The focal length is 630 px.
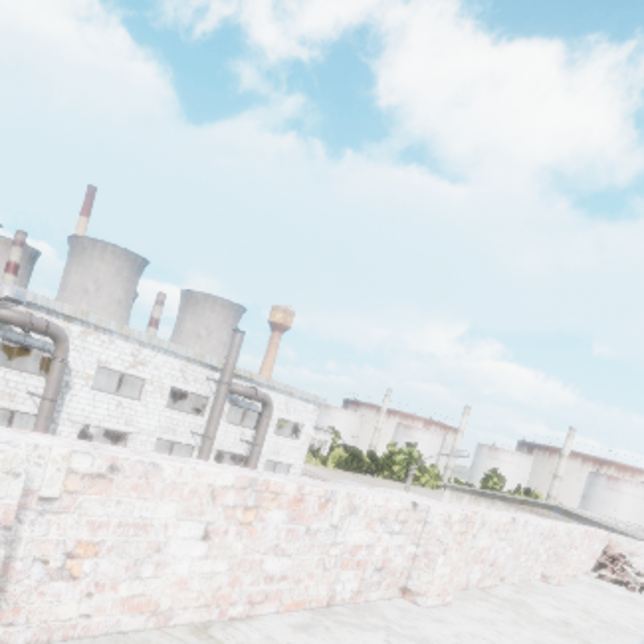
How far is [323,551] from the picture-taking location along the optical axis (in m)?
3.93

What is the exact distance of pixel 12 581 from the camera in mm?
2079

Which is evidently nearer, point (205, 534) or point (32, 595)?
point (32, 595)

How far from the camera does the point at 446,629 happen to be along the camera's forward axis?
4.52 meters

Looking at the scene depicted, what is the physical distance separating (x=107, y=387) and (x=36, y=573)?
160 ft

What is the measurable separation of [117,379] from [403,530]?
47.2m

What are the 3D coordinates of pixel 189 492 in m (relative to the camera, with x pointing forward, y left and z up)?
(2.82, 0.62, -0.81)

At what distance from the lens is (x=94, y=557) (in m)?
2.39

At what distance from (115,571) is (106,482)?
1.42 feet

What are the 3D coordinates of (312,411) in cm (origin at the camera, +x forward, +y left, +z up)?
(3925, 77, -577)

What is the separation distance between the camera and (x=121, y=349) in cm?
2639

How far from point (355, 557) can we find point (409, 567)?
99 cm

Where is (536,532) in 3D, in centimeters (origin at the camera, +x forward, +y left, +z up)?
(809, -259, -267)

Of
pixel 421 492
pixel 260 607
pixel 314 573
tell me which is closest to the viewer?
pixel 260 607

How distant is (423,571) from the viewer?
5042mm

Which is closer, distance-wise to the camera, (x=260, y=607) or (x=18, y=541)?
(x=18, y=541)

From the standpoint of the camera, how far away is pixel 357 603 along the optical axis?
4433mm

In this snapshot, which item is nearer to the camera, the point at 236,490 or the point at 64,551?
the point at 64,551

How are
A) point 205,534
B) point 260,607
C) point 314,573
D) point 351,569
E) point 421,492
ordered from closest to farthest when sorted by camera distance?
point 205,534, point 260,607, point 314,573, point 351,569, point 421,492

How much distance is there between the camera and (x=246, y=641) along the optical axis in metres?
2.98

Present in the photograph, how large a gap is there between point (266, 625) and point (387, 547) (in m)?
1.57

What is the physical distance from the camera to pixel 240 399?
3340cm

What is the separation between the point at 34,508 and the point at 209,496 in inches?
38.3
